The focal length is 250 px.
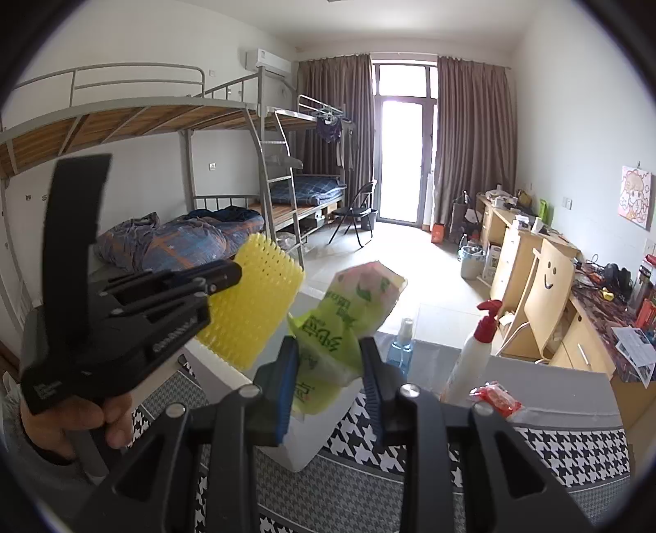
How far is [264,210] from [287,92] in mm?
2655

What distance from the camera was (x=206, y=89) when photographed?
6.270 feet

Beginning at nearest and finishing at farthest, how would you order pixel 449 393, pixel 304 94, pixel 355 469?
pixel 355 469
pixel 449 393
pixel 304 94

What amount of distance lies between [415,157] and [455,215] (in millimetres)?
1108

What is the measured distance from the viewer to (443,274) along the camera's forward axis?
7.638 ft

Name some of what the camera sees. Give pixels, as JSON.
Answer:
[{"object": "bench", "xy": [554, 443]}]

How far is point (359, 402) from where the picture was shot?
349 millimetres

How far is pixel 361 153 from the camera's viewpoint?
3.28 meters

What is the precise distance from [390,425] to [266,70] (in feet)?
12.43

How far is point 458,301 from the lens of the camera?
192.5 cm

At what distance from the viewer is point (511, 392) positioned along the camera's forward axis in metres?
0.33

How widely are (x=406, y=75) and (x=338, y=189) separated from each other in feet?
6.97

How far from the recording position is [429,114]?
2818 millimetres

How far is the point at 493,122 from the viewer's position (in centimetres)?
236.2

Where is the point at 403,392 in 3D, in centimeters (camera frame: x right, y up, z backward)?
(2.5, -3.7, -7.5)

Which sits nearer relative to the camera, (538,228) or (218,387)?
(218,387)

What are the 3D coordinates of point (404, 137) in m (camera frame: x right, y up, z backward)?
(1.104, 2.056, -3.131)

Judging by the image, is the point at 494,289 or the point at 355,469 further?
the point at 494,289
